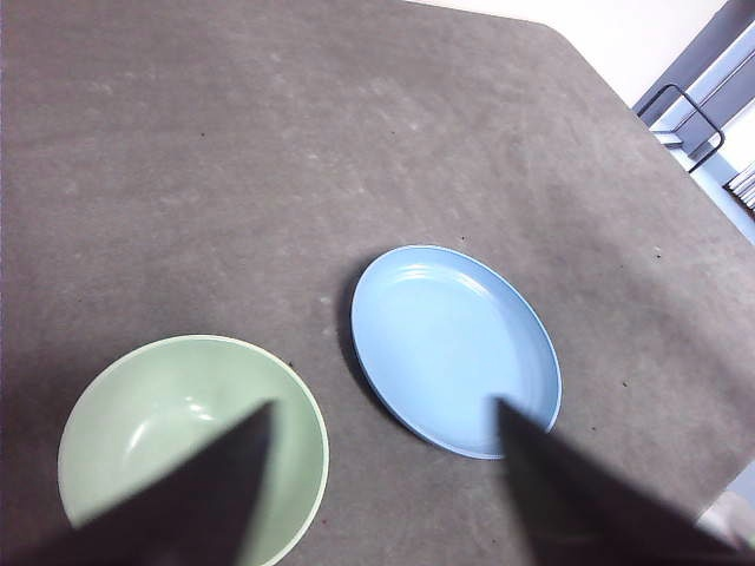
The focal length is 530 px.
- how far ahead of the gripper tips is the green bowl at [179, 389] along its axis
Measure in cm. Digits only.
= 19
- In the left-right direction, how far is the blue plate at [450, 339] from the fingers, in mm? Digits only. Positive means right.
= 55
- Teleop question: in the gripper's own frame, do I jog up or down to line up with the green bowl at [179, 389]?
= down
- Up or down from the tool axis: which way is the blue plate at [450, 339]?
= down
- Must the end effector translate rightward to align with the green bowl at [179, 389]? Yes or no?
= No.
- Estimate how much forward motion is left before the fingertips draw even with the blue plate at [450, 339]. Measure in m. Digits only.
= 0.32
